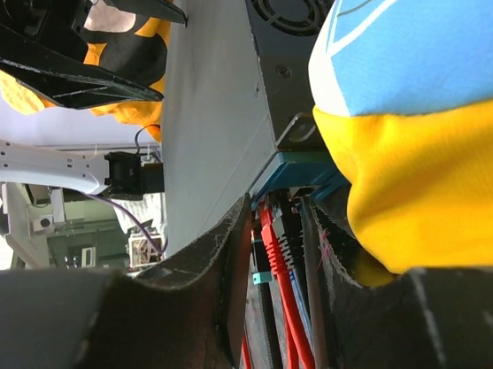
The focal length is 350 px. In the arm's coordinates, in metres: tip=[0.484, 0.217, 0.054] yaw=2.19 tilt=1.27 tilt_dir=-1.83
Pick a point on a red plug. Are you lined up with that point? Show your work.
Red plug: at (268, 232)
Spot straight below the gripper: (282, 205)
Offset right in the image ≈ -0.012 m
Offset up in the image ≈ -0.015 m
Image right, in the arm's axes = (cos(yaw), sin(yaw)) = (cos(2.19), sin(2.19)) = (-0.580, 0.814)
Image up, in the arm's axes = (-sin(yaw), cos(yaw)) = (-0.814, -0.580)
Move = offset right × image right + offset up × image up = -0.012 × (-0.580, 0.814) + (-0.015) × (-0.814, -0.580) = (0.019, -0.001) m
New position = tip + move = (0.484, 0.217) + (0.019, -0.001) = (0.503, 0.216) m
Length of the move = √(0.019² + (-0.001)²) = 0.019 m
Lined up (within 0.02 m)? 0.019 < 0.02, so yes
